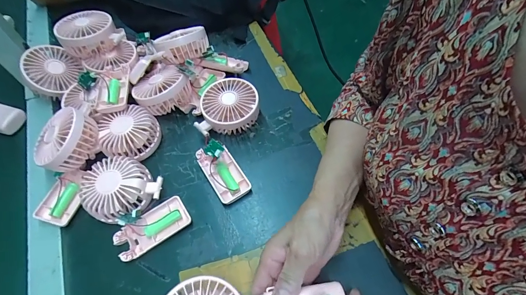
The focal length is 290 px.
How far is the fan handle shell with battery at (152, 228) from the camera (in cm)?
37.5
